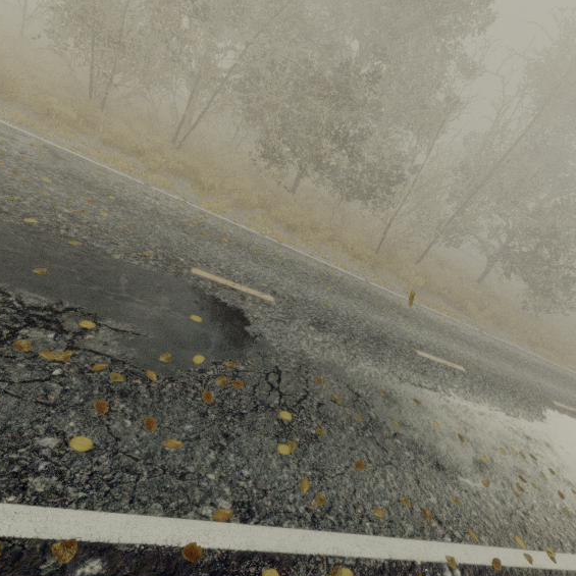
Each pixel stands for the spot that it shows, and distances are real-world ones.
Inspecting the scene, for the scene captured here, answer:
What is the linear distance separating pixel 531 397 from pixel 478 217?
12500 mm

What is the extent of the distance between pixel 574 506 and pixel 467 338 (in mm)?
5297

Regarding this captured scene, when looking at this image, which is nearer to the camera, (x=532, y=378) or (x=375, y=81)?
(x=532, y=378)

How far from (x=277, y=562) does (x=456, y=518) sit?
2390mm

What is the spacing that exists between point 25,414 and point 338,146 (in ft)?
41.2

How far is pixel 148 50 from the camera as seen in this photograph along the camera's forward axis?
36.3ft

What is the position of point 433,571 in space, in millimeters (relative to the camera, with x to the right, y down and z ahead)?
(1409, 2725, 3209)

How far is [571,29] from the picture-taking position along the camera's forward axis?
16.4m

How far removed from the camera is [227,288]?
5.46m

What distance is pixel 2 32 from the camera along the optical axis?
14572 mm

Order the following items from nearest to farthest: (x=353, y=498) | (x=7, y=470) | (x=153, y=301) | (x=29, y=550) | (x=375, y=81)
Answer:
1. (x=29, y=550)
2. (x=7, y=470)
3. (x=353, y=498)
4. (x=153, y=301)
5. (x=375, y=81)

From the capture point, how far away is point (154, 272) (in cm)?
482

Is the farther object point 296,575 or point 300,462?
point 300,462

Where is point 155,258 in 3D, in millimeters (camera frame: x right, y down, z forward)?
(-2057, -468, 5140)

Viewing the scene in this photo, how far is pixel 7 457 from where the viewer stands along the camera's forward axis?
7.70ft

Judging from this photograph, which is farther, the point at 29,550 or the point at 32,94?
the point at 32,94

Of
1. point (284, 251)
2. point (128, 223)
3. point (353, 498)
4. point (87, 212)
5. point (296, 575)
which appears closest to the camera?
point (296, 575)

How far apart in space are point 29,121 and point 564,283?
73.2 feet

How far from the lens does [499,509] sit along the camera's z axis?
14.0 feet

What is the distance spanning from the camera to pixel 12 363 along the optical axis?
284cm

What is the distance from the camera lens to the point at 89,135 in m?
9.51

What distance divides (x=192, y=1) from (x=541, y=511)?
14.7m
